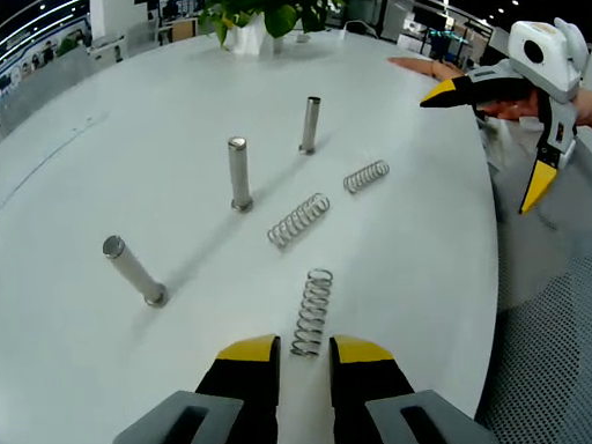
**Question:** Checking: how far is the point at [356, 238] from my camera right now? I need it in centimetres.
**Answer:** 18 cm

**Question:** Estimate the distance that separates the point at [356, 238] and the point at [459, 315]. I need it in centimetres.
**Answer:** 10 cm

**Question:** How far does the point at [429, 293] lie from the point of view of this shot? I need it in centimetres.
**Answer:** 15 cm

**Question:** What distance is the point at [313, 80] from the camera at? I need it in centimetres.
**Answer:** 41 cm

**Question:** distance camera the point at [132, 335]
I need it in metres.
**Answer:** 0.12 m

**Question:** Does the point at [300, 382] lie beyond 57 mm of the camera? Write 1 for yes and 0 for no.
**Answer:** 1

